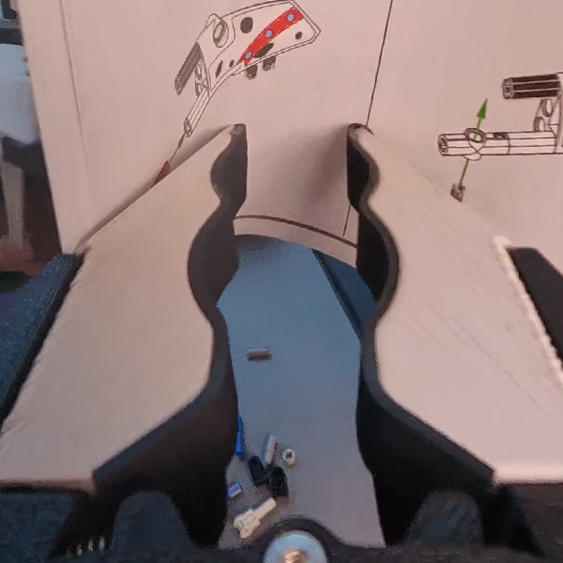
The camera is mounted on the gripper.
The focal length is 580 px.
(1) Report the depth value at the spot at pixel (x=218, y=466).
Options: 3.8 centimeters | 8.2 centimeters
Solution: 8.2 centimeters
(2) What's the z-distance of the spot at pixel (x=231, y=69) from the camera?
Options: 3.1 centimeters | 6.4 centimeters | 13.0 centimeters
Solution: 13.0 centimeters
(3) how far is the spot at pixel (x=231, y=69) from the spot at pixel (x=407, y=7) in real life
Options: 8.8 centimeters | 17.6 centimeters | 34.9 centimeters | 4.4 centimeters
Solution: 4.4 centimeters
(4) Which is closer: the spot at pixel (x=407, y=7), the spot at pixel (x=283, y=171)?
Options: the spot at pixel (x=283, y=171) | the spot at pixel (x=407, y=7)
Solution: the spot at pixel (x=407, y=7)
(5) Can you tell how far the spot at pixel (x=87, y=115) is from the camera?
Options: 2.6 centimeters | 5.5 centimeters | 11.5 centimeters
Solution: 11.5 centimeters
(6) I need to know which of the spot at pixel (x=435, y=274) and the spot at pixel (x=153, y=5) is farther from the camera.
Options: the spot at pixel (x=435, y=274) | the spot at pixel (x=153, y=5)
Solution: the spot at pixel (x=153, y=5)
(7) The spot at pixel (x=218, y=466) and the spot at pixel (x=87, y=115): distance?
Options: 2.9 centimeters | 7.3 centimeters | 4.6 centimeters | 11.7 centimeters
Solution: 7.3 centimeters
